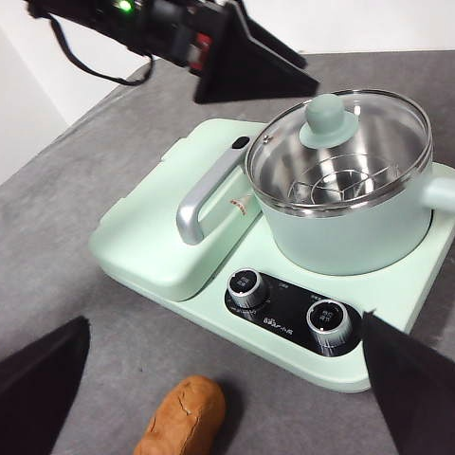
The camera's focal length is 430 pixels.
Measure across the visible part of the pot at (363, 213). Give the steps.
Actual span ≈ 15.6 cm
Opposite edges: (357, 90), (404, 255)
Apparent span = sqrt((404 - 357)^2 + (255 - 90)^2) = 172 px
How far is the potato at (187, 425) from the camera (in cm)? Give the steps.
Actual span ≈ 5.3 cm
Opposite edges: (158, 409), (212, 438)
Apparent span = sqrt((212 - 158)^2 + (438 - 409)^2) = 61 px
Distance from the camera = focal length * actual span / apparent span = 430 * 5.3 / 61 = 37.4 cm
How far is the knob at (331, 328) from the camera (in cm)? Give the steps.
Actual span ≈ 3.7 cm
Opposite edges: (319, 301), (339, 345)
Apparent span = sqrt((339 - 319)^2 + (345 - 301)^2) = 48 px
Distance from the camera = focal length * actual span / apparent span = 430 * 3.7 / 48 = 33.1 cm
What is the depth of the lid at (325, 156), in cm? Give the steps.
Actual span ≈ 15.2 cm
Opposite edges: (249, 178), (430, 126)
Apparent span = sqrt((430 - 249)^2 + (178 - 126)^2) = 188 px
Distance from the camera = focal length * actual span / apparent span = 430 * 15.2 / 188 = 34.8 cm
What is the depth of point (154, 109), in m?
0.871
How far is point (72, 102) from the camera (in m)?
1.415
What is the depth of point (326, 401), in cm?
36.8
